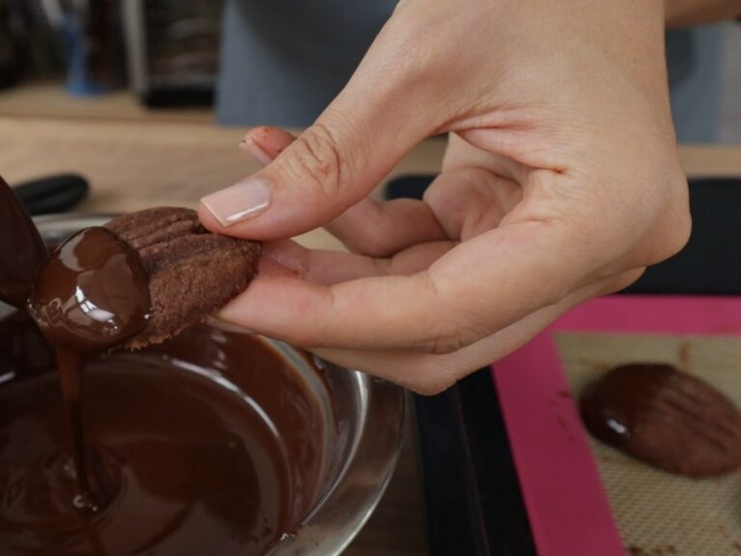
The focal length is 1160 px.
[request] How wide does the hand have to open to take the chocolate cookie @ x=185, y=268?
[reply] 0.037 meters
